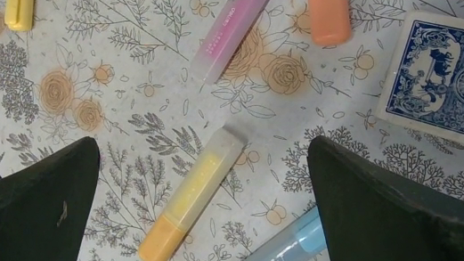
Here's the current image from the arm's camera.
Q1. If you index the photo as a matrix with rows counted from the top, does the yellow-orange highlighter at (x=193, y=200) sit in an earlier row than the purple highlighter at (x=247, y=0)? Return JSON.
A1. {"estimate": "no"}

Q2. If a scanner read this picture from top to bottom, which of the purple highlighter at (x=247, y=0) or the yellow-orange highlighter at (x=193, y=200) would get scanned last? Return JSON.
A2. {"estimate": "the yellow-orange highlighter"}

